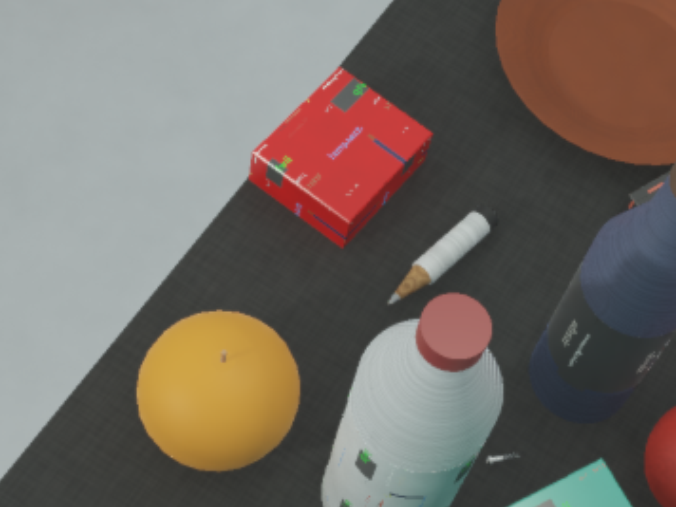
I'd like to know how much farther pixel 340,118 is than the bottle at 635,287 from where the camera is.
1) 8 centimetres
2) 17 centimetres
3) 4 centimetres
2
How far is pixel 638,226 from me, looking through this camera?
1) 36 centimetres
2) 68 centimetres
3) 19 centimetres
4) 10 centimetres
2
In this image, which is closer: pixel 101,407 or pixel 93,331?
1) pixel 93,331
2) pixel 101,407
2
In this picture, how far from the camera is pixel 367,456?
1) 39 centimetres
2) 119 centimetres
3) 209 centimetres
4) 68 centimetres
4
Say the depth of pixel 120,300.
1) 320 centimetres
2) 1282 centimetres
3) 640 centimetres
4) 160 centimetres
4
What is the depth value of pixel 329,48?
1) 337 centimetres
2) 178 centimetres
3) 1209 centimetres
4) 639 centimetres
2
